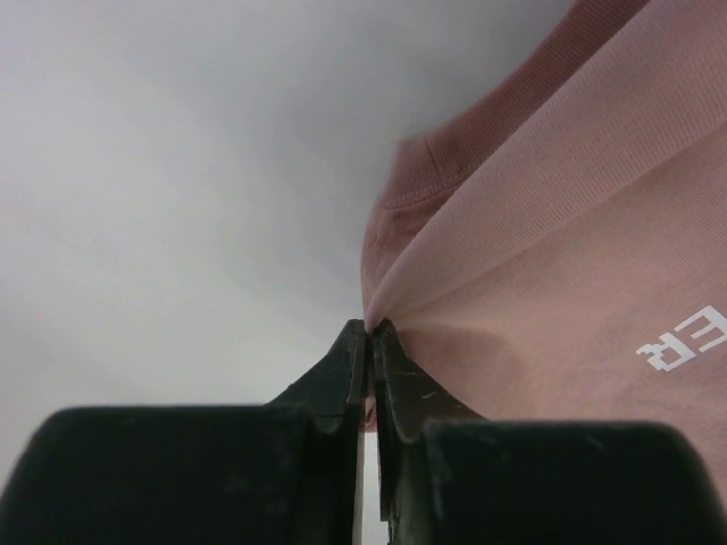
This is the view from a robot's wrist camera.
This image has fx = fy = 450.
| point (332, 169) distance to camera | 17.3 cm |
| point (73, 357) distance to camera | 27.9 cm |
| point (529, 229) distance to camera | 15.0 cm |
| point (25, 41) distance to camera | 18.2 cm |
| point (708, 169) distance to camera | 13.7 cm |
